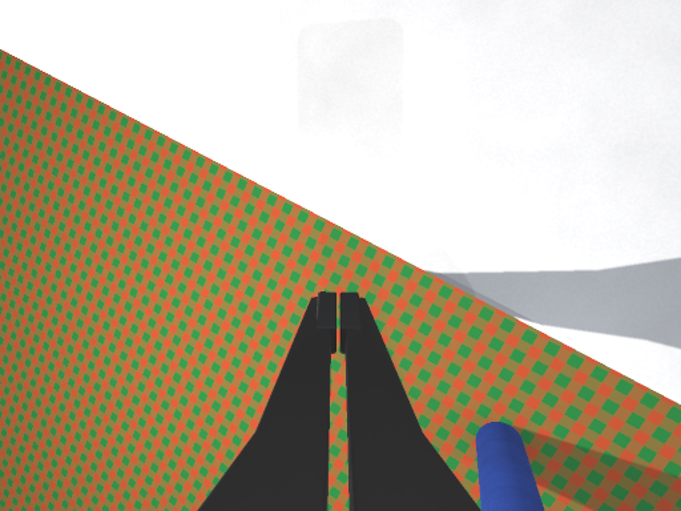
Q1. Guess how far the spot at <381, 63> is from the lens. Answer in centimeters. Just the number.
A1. 12.4

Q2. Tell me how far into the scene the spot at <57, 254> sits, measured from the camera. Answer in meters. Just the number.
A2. 1.106

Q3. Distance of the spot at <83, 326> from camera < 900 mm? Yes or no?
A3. No

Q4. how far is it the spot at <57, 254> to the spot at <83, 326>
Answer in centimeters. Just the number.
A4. 22.5

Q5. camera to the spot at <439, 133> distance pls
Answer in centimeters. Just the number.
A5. 12.0

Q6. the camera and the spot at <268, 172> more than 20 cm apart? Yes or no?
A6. No

